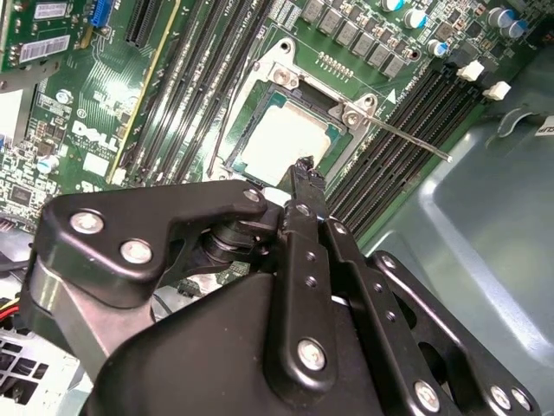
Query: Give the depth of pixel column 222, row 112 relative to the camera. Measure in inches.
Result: 7.6 inches
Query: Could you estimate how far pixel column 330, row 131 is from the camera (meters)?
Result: 0.197 meters
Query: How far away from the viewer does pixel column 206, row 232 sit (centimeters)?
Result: 10.9 centimeters
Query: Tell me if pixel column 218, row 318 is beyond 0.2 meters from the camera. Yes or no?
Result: no
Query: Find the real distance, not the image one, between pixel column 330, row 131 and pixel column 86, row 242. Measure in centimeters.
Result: 15.7 centimeters
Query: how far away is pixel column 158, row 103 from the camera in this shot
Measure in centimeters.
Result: 18.7 centimeters
